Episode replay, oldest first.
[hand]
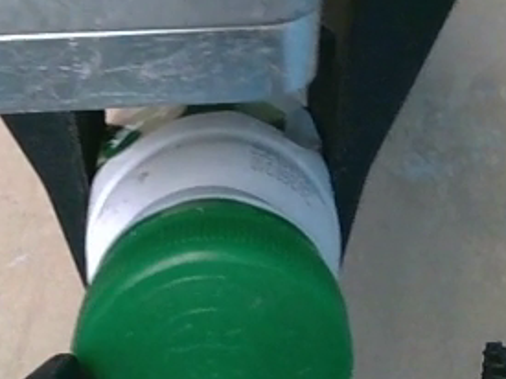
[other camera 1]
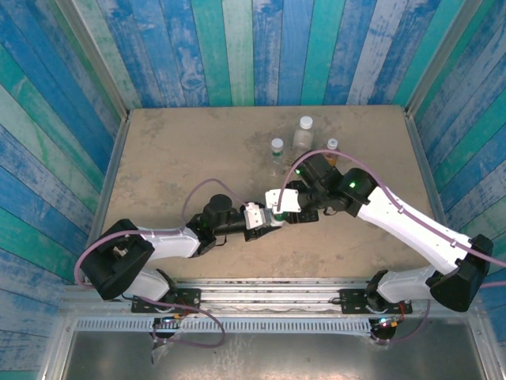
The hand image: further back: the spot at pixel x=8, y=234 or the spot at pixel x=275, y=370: spot at pixel x=8, y=234
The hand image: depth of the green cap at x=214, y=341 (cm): 9.9
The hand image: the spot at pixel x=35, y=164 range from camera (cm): 14.5
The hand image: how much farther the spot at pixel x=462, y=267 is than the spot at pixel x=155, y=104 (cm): 26.4
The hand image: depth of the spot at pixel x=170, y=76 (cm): 7.1
